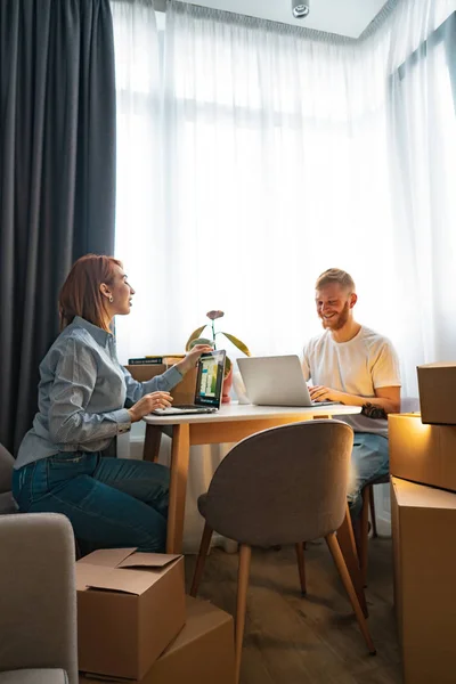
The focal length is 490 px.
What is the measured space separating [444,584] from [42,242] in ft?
6.71

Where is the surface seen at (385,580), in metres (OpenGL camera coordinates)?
(0.62, -0.94, -1.94)

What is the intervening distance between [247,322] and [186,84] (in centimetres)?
130

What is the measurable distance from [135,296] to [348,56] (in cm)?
196

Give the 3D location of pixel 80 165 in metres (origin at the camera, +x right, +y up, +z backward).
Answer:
(-0.71, 0.85, -2.38)

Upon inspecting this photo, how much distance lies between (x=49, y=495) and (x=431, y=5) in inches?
106

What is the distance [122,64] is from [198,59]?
42 cm

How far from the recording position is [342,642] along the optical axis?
4.96ft

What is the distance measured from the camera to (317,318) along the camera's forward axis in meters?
2.72

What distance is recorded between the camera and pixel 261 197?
8.79ft

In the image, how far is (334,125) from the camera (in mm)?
2883

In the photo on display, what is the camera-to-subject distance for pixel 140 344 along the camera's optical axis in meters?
2.44

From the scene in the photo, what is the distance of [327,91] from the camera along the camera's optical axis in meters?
2.88

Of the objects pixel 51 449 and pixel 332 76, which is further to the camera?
pixel 332 76

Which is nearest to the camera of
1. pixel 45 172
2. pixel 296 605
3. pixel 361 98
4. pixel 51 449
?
pixel 51 449

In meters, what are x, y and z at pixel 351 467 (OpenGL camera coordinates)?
(0.46, -0.47, -1.84)

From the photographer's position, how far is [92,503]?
1405 millimetres

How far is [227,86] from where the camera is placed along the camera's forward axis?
271 centimetres

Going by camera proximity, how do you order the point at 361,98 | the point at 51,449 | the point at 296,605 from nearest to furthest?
1. the point at 51,449
2. the point at 296,605
3. the point at 361,98

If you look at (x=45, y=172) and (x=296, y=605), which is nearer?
(x=296, y=605)

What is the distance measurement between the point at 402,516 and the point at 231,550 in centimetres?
127

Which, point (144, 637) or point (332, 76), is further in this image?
point (332, 76)

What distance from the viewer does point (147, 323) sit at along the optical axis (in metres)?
2.45
